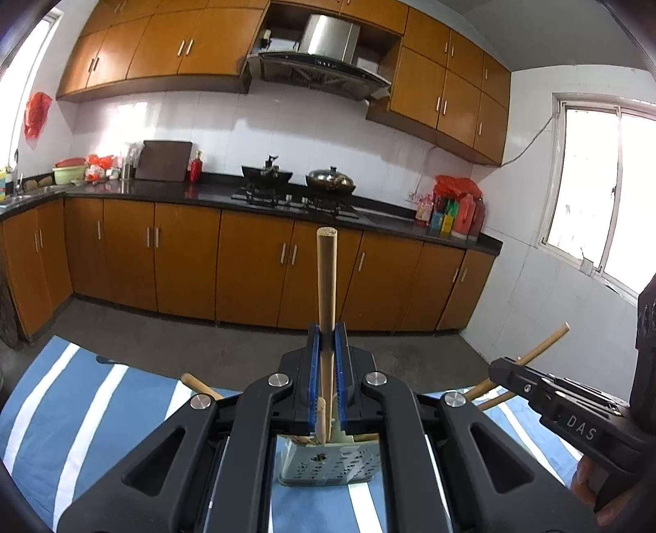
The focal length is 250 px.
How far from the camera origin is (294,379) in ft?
0.27

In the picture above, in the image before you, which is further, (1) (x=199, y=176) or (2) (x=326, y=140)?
(2) (x=326, y=140)

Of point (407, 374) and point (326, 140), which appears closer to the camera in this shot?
point (407, 374)

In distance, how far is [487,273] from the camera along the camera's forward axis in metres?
1.69

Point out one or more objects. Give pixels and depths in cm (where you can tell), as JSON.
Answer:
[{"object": "blue-and-white striped cloth", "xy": [82, 410]}, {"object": "wooden chopstick", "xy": [327, 279], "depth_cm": 10.3}, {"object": "perforated grey utensil holder", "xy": [328, 465], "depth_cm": 20.9}]

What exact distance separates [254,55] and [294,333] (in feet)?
5.53

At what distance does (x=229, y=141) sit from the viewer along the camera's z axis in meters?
1.50

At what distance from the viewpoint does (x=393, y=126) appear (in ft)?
5.35

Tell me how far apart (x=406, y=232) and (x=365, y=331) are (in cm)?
75.0

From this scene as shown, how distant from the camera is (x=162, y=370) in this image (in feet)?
3.15

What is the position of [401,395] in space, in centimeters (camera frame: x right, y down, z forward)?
(2.3, 4.0, 7.0)

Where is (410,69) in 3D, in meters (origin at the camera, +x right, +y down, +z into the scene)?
(0.538, -1.274, 1.206)

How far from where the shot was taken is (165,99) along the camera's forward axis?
124.2 cm

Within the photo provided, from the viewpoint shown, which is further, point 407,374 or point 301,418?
point 407,374

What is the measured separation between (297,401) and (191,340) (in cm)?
142.1

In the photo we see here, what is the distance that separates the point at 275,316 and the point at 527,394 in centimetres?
142.1

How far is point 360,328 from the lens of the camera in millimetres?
1613

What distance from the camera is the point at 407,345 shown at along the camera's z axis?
1.67 meters
